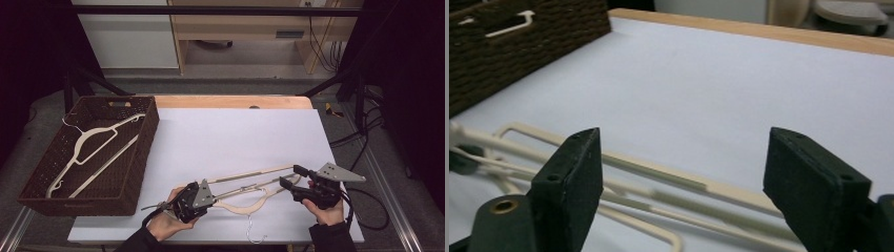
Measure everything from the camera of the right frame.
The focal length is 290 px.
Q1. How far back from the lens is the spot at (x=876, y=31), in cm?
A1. approximately 158.0 cm

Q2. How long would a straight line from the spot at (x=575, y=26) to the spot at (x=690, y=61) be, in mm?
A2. approximately 226 mm

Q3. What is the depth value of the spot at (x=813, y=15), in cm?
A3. approximately 185.8 cm

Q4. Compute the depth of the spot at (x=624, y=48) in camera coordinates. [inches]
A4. approximately 19.6 in

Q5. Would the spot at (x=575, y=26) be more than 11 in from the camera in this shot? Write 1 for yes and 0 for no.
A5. 1

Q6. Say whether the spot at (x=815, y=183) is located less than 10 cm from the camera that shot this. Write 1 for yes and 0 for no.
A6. 1

